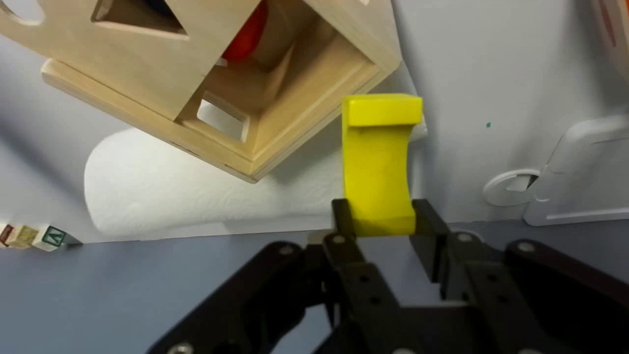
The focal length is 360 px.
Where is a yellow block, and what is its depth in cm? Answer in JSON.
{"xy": [381, 116], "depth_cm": 15.1}
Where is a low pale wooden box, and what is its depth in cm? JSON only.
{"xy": [134, 57], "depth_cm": 19.8}
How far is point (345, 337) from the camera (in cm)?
8.6
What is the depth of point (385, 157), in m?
0.166
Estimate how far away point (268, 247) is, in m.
0.122
